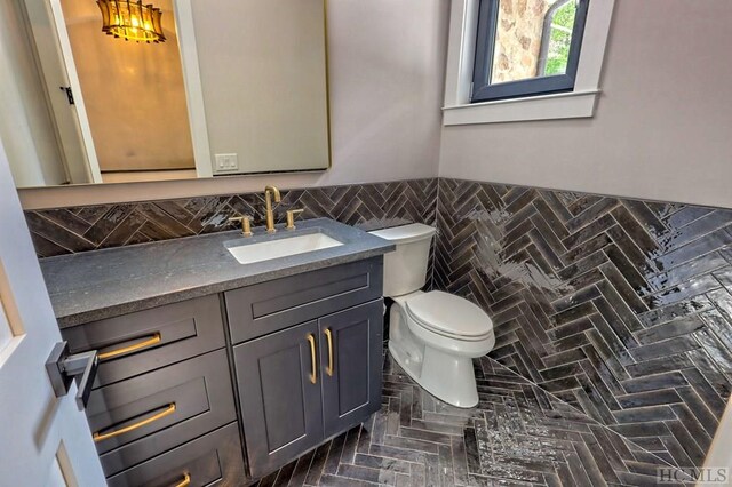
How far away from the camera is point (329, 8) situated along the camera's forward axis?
1.58m

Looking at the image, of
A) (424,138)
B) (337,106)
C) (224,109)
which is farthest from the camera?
(424,138)

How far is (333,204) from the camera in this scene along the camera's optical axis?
1.80 m

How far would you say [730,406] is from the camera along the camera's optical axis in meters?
0.77

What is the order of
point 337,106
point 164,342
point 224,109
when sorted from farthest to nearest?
1. point 337,106
2. point 224,109
3. point 164,342

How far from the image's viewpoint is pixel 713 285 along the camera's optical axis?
1.19 metres

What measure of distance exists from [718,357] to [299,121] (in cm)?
194

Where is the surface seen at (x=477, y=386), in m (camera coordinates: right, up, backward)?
(0.62, -0.80, -1.85)

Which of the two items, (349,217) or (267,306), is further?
(349,217)

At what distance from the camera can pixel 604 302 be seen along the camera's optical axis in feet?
4.87

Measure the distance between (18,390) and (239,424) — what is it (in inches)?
32.5

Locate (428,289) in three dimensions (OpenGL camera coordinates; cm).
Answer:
(45, -34, -240)

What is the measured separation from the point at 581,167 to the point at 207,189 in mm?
1671

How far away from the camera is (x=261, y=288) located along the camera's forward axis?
109 centimetres

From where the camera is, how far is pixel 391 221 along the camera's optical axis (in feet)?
6.73

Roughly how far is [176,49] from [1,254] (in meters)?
1.16

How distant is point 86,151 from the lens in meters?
1.21

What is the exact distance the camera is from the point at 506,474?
137 cm

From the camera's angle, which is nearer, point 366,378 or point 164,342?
point 164,342

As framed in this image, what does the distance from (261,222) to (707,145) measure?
1.77m

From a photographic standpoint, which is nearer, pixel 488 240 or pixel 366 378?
pixel 366 378

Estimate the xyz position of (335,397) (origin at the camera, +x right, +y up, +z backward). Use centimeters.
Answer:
(-13, -64, -138)

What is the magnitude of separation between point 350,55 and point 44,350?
5.50 feet
